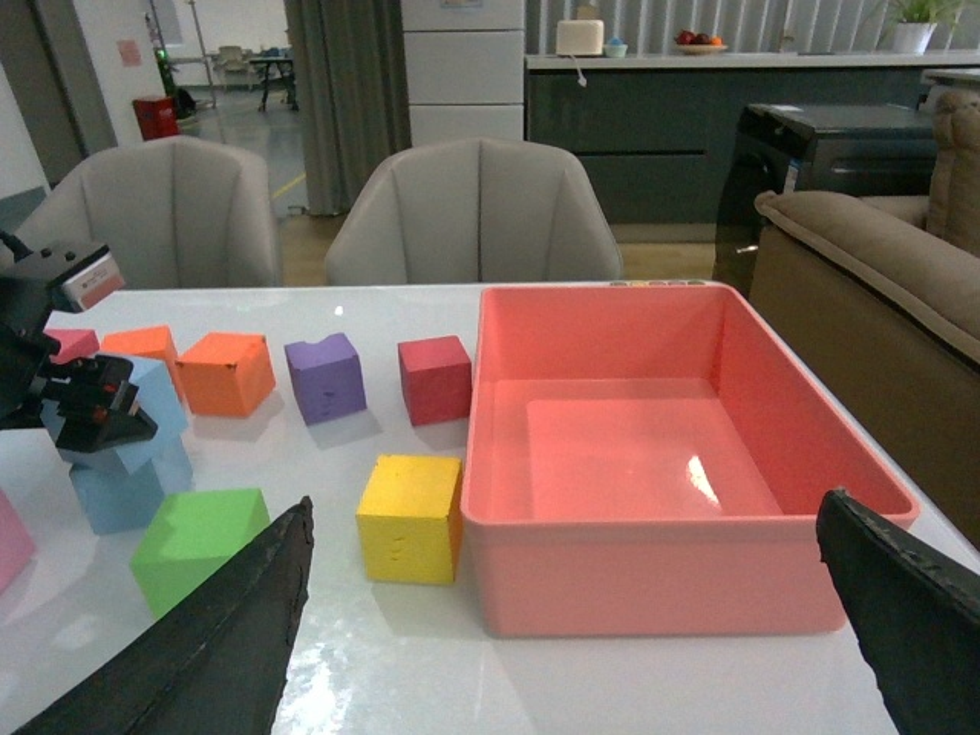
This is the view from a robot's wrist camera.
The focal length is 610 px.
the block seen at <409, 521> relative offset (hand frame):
Left 0.059 m, down 0.200 m, forward 0.208 m.
